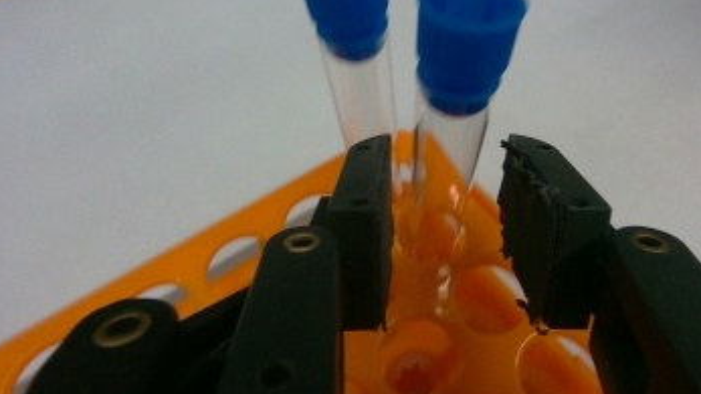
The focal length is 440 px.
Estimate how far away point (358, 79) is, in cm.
9.3
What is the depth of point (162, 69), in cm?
23.6
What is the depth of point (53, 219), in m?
0.180
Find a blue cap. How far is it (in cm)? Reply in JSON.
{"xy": [457, 41], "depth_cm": 6.4}
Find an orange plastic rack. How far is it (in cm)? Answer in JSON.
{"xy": [459, 348], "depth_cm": 10.1}
